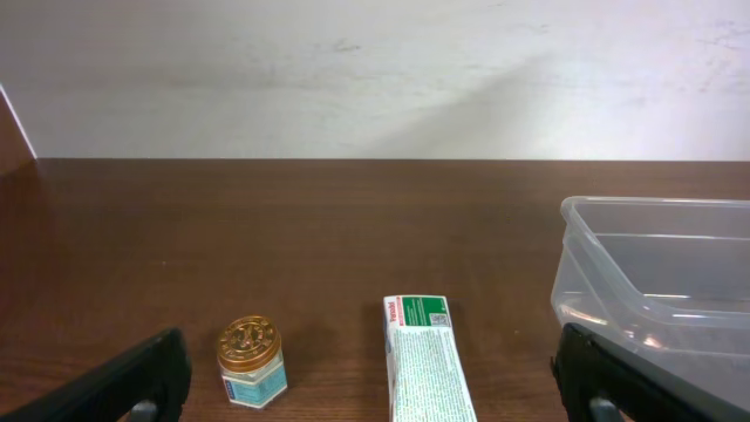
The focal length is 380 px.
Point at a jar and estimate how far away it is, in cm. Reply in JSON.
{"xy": [249, 351], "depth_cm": 24.0}
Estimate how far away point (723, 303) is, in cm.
34.5
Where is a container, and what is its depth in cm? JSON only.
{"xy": [652, 283], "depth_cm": 34.5}
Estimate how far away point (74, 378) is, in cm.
27.8
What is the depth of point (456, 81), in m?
0.571
